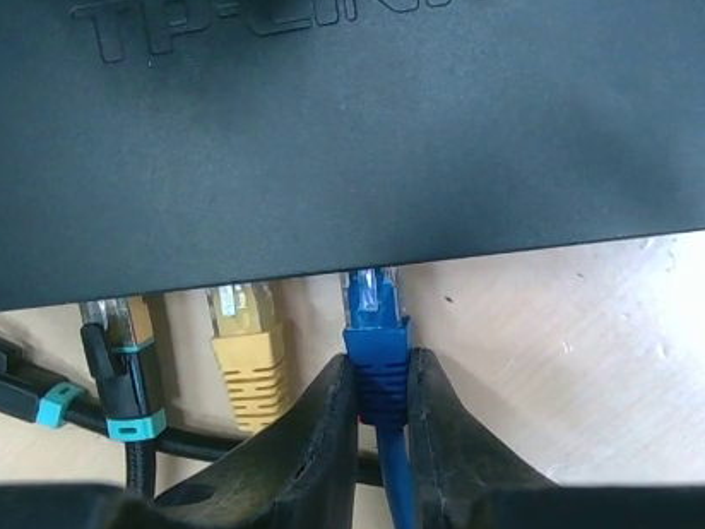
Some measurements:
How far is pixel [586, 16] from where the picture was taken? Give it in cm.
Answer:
11.1cm
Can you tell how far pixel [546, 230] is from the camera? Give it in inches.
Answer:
4.6in
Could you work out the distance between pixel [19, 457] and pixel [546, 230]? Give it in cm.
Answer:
14.0cm
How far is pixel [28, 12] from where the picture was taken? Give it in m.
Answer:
0.123m
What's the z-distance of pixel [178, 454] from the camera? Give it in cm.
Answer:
15.9cm
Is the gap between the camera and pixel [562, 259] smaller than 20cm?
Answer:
Yes
